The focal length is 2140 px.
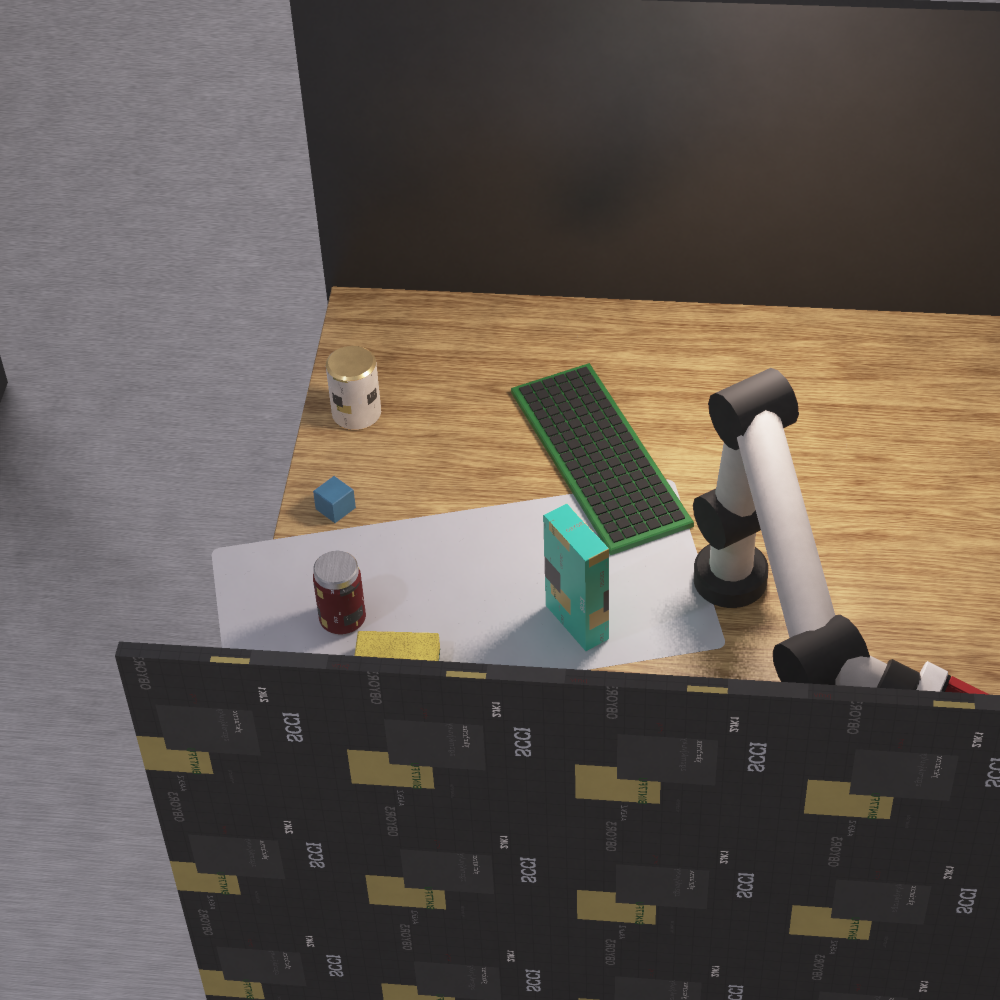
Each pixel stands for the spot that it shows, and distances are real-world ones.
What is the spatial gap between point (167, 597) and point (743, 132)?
4.449 feet

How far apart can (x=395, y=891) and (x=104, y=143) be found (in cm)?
253.8

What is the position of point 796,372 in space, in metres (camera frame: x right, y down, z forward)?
(0.449, -0.193, 3.245)

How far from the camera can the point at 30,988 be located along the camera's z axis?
3.263 meters

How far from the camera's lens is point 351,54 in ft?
10.096

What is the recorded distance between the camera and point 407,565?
300.9 centimetres

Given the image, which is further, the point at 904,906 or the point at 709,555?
the point at 709,555

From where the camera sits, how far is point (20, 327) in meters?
4.275

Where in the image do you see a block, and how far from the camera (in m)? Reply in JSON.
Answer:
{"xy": [334, 499], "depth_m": 3.044}

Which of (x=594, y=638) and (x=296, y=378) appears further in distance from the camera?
(x=296, y=378)

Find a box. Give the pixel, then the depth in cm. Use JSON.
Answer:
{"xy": [576, 576], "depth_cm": 280.5}

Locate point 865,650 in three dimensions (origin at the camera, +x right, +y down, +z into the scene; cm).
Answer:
(42.3, 17.4, 248.1)

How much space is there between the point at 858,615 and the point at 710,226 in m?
0.677

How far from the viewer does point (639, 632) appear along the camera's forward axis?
2.913 metres

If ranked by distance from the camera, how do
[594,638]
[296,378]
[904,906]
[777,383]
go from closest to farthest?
[904,906]
[777,383]
[594,638]
[296,378]

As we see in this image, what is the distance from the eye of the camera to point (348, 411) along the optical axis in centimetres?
316.1

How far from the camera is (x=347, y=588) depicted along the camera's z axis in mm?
2862

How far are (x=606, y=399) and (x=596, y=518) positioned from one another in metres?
0.237

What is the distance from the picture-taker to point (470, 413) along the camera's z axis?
3.210 metres
